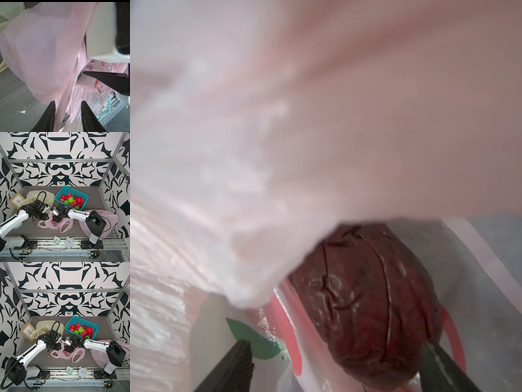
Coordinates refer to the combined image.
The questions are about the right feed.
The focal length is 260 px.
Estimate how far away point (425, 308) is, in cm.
10.7
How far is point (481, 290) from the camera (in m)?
0.140
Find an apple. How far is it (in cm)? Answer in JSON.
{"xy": [368, 308], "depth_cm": 10.1}
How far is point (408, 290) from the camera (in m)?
0.107
